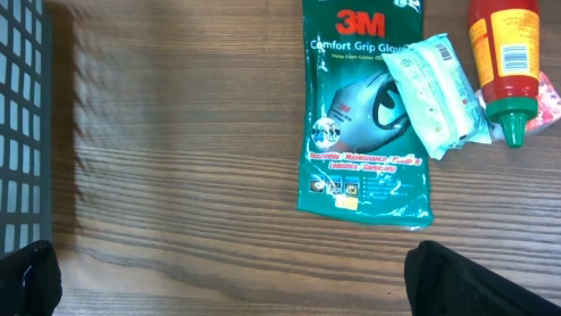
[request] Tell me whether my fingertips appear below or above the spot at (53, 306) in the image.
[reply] In the image, the fingertips are above the spot at (53, 306).
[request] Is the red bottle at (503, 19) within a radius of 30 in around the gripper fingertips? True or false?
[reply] True.
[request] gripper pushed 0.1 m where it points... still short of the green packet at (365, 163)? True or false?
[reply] True.
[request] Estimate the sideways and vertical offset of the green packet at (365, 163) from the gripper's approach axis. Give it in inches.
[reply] It's 5.4 in right and 4.9 in down.
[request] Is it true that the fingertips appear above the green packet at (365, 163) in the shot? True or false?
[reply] False.
